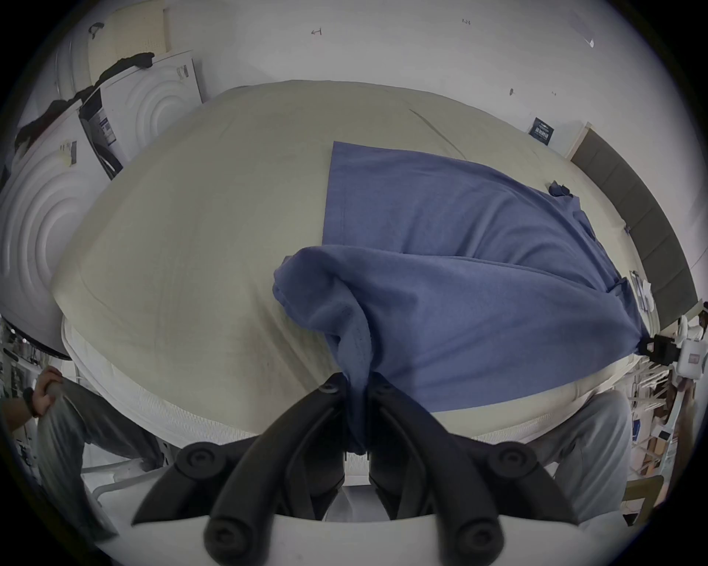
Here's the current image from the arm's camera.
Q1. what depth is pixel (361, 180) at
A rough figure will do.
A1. about 24 cm

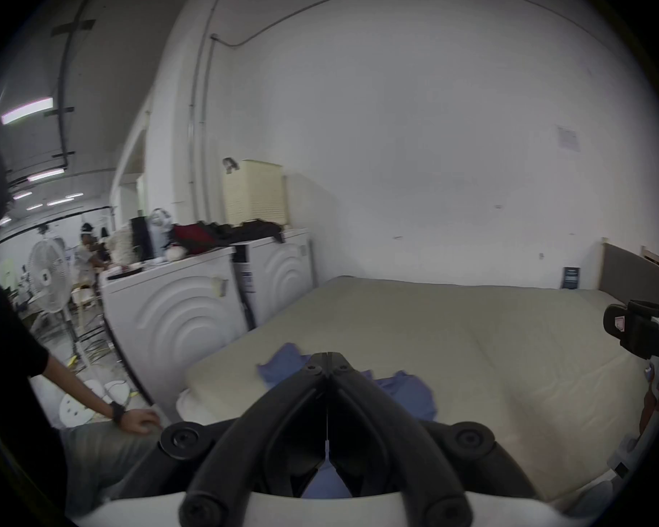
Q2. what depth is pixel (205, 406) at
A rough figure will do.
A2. about 42 cm

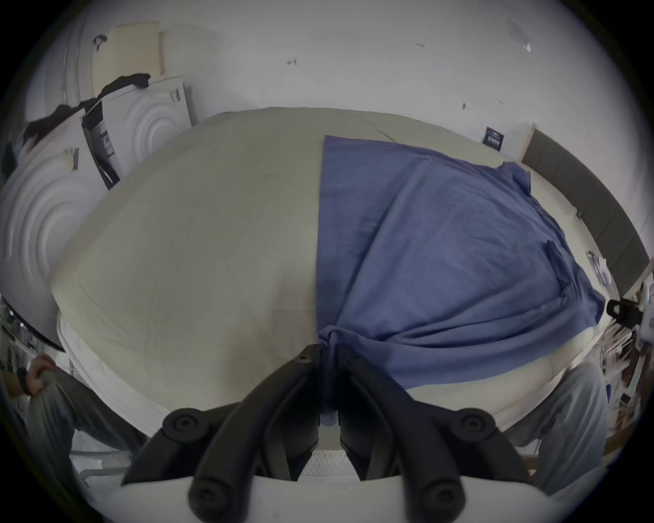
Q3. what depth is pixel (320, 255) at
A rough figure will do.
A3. about 18 cm

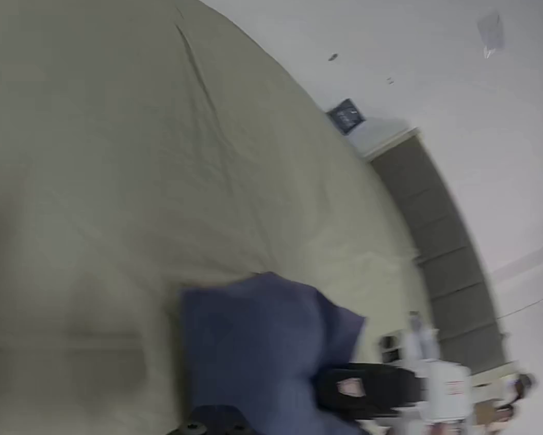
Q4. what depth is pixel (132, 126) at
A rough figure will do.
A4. about 23 cm

